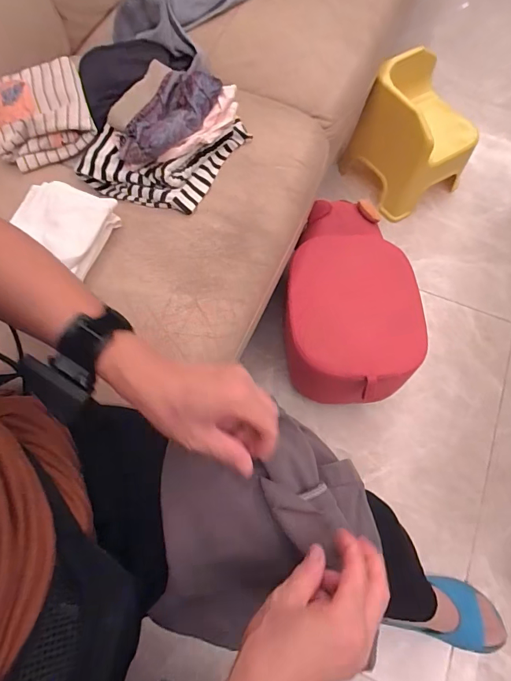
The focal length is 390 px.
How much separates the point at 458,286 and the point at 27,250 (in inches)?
38.11

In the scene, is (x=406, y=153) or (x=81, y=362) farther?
(x=406, y=153)

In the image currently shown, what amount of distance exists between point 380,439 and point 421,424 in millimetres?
91

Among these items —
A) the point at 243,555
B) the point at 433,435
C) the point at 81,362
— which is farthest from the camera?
the point at 433,435

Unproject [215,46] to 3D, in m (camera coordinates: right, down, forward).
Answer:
(-0.092, -0.685, 0.904)

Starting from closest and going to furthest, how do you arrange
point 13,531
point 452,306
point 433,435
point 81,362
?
1. point 13,531
2. point 81,362
3. point 433,435
4. point 452,306

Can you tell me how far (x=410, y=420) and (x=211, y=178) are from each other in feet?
2.054

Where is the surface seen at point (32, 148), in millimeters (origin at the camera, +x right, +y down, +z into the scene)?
(-336, -290, 578)

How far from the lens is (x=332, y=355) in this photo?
2.159 feet

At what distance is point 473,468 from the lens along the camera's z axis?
31.20 inches

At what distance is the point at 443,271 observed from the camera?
101.3 cm

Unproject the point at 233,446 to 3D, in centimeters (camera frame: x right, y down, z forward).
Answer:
(-1.8, 8.6, 32.0)

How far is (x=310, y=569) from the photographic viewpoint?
0.311 metres

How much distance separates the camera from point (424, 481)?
791 millimetres

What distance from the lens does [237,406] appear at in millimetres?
302

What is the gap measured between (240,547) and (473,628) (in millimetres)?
545

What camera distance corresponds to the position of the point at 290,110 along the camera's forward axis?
71.6cm

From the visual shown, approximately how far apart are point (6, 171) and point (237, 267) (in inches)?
15.26

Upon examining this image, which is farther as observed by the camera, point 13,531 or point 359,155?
point 359,155

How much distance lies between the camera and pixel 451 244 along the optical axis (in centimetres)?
104.8

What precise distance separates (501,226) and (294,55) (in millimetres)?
687

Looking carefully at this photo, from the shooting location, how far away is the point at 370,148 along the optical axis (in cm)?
105.4

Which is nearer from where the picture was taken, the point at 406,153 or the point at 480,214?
the point at 406,153
